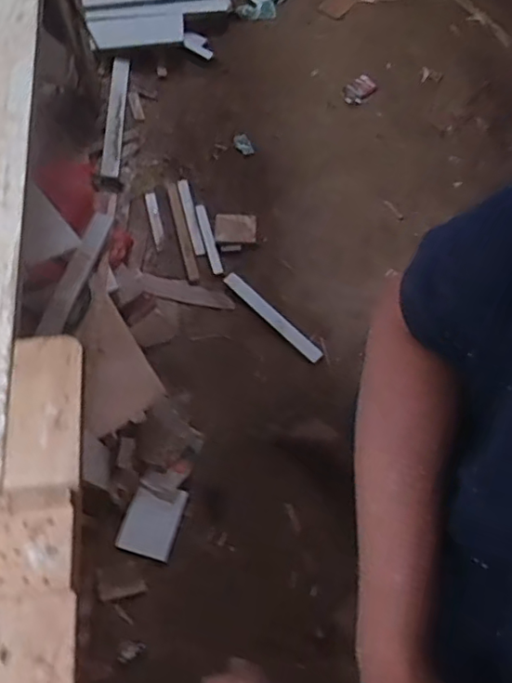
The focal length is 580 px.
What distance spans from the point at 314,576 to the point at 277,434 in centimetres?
35.8

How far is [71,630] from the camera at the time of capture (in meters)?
0.628

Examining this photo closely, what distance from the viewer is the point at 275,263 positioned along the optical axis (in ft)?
5.518

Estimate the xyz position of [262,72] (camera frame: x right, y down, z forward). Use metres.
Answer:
(0.024, -0.999, 2.102)

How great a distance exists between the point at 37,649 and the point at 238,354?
1.042 metres

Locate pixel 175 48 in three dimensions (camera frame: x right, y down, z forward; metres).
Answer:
(-0.290, -1.051, 2.035)

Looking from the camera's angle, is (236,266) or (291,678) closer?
(291,678)

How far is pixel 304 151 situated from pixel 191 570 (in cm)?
132.7

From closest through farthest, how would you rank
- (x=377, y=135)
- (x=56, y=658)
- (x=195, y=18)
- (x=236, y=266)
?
(x=56, y=658) < (x=236, y=266) < (x=377, y=135) < (x=195, y=18)

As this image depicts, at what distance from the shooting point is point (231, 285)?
1.700 m

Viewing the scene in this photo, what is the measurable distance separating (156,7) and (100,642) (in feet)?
6.539

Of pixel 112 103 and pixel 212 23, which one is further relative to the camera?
pixel 212 23

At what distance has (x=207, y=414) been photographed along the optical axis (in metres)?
1.541

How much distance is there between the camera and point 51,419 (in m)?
0.704

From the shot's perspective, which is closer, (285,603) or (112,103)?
(285,603)

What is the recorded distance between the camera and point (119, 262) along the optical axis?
1619mm

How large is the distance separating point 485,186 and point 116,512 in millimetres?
1388

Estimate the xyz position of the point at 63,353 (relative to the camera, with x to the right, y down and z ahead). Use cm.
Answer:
(-24.6, 1.5, 74.8)

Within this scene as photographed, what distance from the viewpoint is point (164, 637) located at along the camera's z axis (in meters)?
1.382

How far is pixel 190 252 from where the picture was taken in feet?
5.778

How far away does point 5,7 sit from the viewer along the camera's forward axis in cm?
99.5

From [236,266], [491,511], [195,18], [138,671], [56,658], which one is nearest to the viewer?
[491,511]

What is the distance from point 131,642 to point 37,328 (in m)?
0.762
